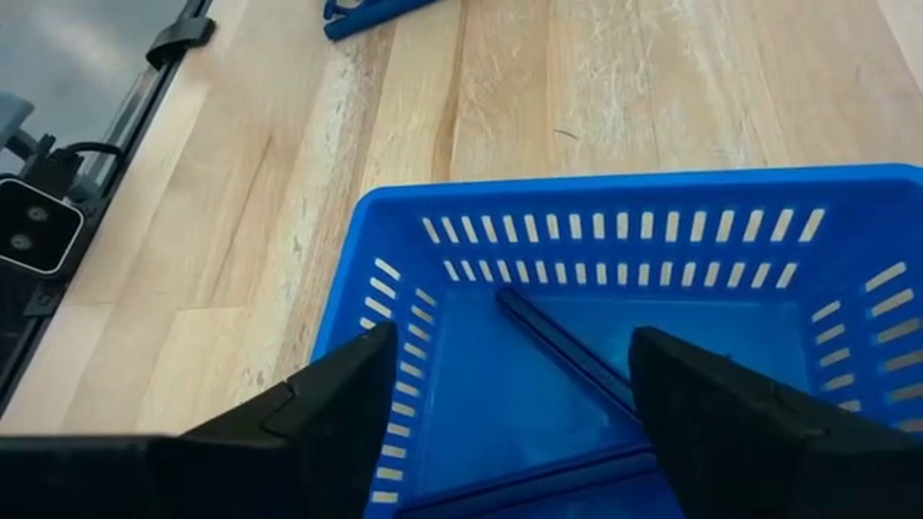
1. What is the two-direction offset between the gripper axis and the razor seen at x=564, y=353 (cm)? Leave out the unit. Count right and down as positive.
(2.5, 3.3)
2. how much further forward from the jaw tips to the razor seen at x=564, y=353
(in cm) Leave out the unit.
4.8
